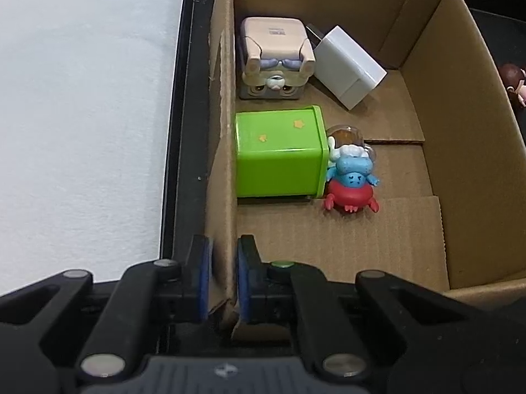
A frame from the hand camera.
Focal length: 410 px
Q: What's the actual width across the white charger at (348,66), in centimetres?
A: approximately 4.6 cm
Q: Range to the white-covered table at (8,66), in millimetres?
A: approximately 300 mm
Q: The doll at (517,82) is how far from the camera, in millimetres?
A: approximately 288 mm
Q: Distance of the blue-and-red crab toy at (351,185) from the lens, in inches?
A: approximately 8.9 in
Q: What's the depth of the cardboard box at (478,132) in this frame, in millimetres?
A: approximately 203 mm
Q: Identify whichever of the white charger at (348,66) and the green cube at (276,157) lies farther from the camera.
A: the white charger
